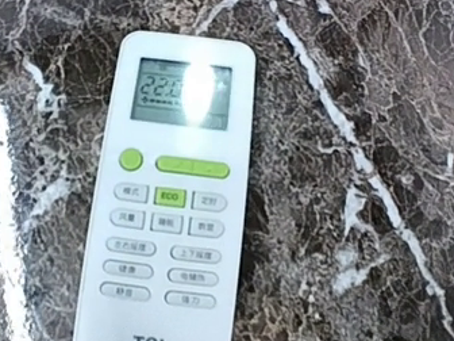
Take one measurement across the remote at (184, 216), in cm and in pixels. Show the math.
True span ≈ 5.4 cm
Edge pixels: (92, 205), (242, 224)
Apparent span = √((242 − 92)² + (224 − 205)²) = 151 px
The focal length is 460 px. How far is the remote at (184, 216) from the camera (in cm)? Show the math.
Distance from the camera = focal length × true span / apparent span = 460 × 5.4 / 151 = 16.5 cm
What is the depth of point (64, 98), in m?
0.193
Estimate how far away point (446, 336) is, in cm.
16.2
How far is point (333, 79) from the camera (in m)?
0.198
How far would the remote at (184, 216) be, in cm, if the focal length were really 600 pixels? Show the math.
Distance from the camera = focal length × true span / apparent span = 600 × 5.4 / 151 = 21.5 cm
